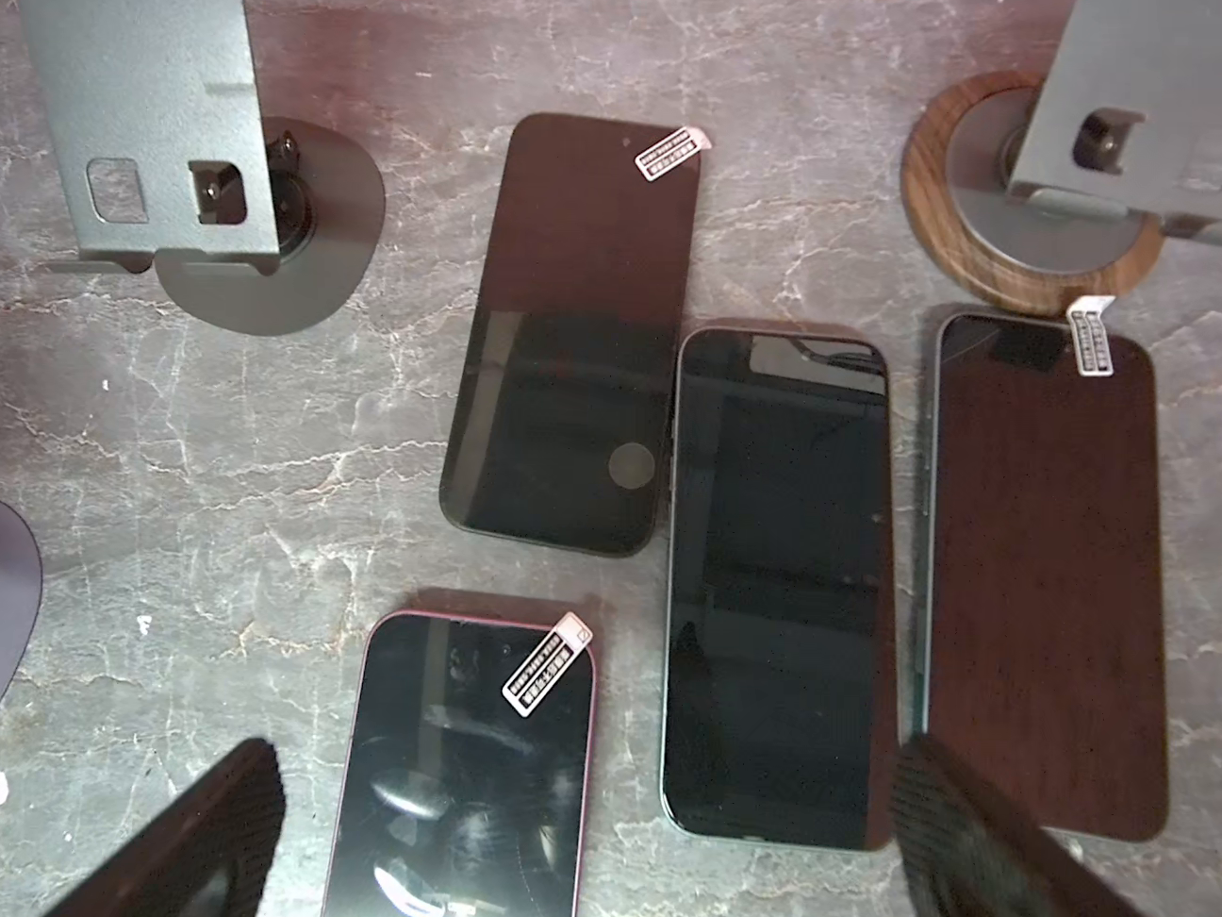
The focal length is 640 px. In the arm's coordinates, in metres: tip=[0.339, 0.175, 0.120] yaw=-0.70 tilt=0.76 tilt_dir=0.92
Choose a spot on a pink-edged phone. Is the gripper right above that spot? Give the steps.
Pink-edged phone: at (467, 795)
Going straight down, the gripper lands at: (588, 698)
Gap right in the picture ~ -0.035 m
Gap up in the picture ~ -0.024 m
Picture right, in the arm's axes = (cos(yaw), sin(yaw)) = (cos(-0.70), sin(-0.70)) = (0.765, -0.644)
Picture up, in the arm's axes = (-sin(yaw), cos(yaw)) = (0.644, 0.765)
Move = gap right * picture right + gap up * picture up = -0.035 * (0.765, -0.644) + (-0.024) * (0.644, 0.765) = (-0.042, 0.004) m
New position = tip + move = (0.339, 0.175) + (-0.042, 0.004) = (0.297, 0.179) m
Length of the move = sqrt((-0.042)**2 + 0.004**2) = 0.042 m
Lined up (within 0.02 m)? 0.042 >= 0.02, so no
